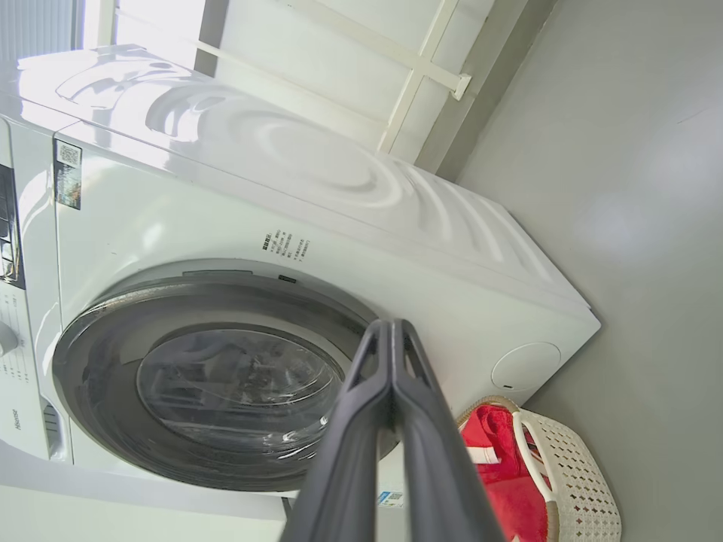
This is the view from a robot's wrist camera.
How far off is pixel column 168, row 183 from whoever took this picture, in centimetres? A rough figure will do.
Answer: 36 centimetres.
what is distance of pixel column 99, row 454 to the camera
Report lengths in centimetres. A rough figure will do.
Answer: 60 centimetres.
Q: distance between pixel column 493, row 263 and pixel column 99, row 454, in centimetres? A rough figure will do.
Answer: 68 centimetres.
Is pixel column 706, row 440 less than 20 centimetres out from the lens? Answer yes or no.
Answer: No.
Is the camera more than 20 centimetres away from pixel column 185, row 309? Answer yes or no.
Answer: Yes.
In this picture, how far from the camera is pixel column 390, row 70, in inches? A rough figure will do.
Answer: 43 inches.
